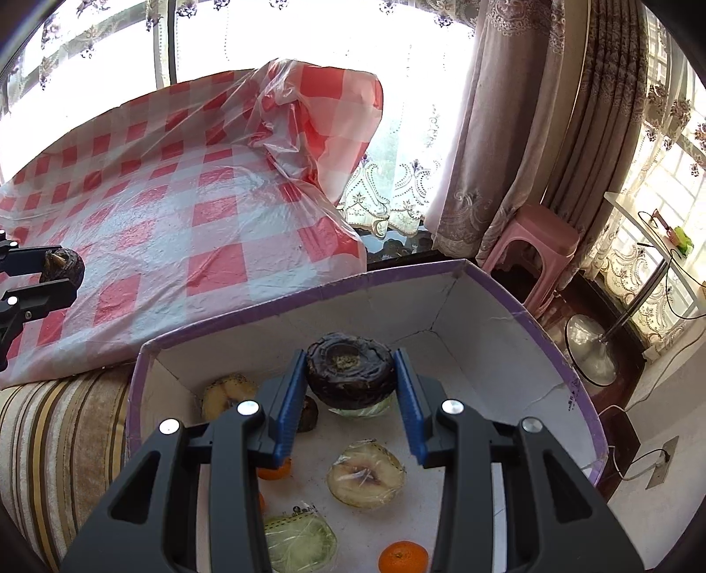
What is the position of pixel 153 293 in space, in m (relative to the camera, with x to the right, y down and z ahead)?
(-0.179, 0.003, 0.197)

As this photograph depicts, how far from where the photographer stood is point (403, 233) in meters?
1.20

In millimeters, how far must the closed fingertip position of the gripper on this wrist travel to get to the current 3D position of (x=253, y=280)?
128

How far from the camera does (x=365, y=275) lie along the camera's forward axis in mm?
223

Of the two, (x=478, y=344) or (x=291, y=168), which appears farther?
(x=291, y=168)

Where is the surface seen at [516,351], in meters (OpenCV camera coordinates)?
(0.156, 0.058, 0.219)

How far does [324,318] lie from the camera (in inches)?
9.20

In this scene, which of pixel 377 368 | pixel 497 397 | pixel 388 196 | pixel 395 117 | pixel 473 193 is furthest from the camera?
pixel 388 196

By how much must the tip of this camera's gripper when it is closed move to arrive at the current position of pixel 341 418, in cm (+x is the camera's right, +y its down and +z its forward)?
(-1.1, 9.1, 11.9)

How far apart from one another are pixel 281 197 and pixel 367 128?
15.9cm

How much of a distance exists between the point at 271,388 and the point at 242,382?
16.7 centimetres

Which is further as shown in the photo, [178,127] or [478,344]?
[178,127]

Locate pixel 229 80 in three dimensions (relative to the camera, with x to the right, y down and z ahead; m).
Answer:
(-0.291, -0.499, 0.454)

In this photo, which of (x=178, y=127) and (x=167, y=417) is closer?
(x=167, y=417)

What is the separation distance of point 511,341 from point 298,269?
0.680 ft

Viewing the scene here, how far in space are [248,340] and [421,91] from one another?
3.051 ft

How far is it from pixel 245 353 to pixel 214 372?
0.04 metres

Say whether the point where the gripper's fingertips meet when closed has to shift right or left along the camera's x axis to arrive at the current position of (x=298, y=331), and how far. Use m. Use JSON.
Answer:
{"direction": "left", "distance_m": 0.047}

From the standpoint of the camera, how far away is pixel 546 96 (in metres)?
0.50

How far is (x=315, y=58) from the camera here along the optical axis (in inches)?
21.81

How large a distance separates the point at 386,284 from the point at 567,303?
1604 millimetres

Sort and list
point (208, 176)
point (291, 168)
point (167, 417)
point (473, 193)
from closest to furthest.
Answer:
point (167, 417) < point (291, 168) < point (208, 176) < point (473, 193)

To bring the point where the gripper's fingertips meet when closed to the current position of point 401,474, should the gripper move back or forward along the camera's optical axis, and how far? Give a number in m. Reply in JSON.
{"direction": "forward", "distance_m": 0.057}

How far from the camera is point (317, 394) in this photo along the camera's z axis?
106mm

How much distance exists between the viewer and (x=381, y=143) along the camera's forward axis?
0.88 metres

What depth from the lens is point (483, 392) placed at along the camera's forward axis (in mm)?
261

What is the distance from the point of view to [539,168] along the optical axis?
35.31 inches
